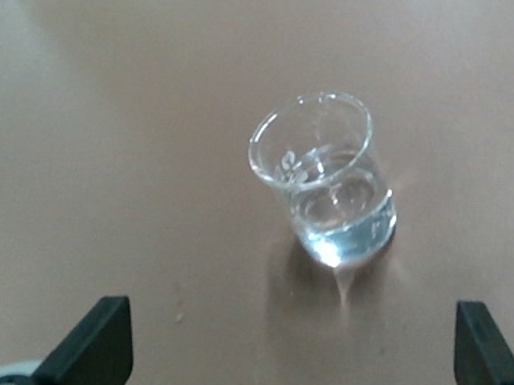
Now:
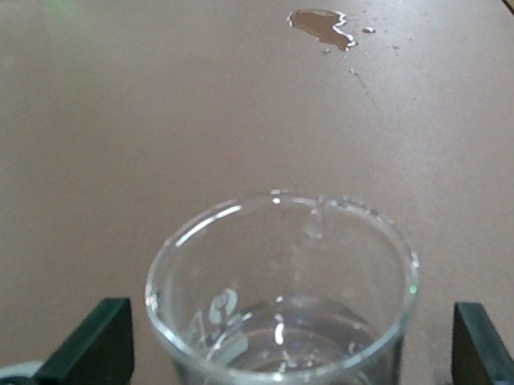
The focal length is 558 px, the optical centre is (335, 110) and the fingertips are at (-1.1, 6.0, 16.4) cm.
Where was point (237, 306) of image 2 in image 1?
[295, 158]
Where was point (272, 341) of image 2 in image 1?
[318, 171]
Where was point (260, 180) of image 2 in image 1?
[294, 77]
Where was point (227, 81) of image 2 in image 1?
out of view
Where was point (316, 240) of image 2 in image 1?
[324, 116]
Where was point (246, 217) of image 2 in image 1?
[285, 115]
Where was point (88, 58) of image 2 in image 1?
[140, 7]
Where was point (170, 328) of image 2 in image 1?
[267, 175]
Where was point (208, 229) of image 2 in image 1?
[268, 128]
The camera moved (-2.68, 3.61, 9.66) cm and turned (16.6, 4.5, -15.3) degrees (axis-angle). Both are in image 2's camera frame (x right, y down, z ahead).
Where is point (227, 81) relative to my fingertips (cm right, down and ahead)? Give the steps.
In image 1: out of view, so can't triangulate
Depth ~ 32.1 cm
Right of the camera = (x - centre x) * depth / focal length = (227 - 335) * 32.1 / 558 = -6.2 cm
Down from the camera = (y - centre y) * depth / focal length = (81 - 110) * 32.1 / 558 = -1.7 cm
From the fingertips = (right, down, depth) - fingertips = (-6.2, -1.7, 32.1) - (-1.1, 6.0, 16.4) = (-5.1, -7.7, 15.7) cm
If I closed now, would that point be between the fingertips? no
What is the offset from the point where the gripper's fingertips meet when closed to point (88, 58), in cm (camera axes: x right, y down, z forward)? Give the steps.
In image 1: (140, 7)
Lens distortion: small
Without the rotation = (140, 7) rotated by (-16.6, -4.5, 15.3) degrees = (108, 114)
Shift in y = 114 - 58 = 56 px
Pixels from centre = 114 - 110 = 4 px
Depth = (focal length * move down - pixels from centre * move ahead) / shift = (558 * 3.61 - 4 * 9.66) / 56 = (2014.38 - 38.64) / 56 = 1975.74 / 56 = 35.3 cm
Right of the camera = (x - centre x) * depth / focal length = (88 - 335) * 35.3 / 558 = -15.6 cm
Down from the camera = (y - centre y) * depth / focal length = (58 - 110) * 35.3 / 558 = -3.3 cm
From the fingertips = (right, down, depth) - fingertips = (-15.6, -3.3, 35.3) - (-1.1, 6.0, 16.4) = (-14.5, -9.3, 18.9) cm
If I closed now, would that point be between the fingertips? no
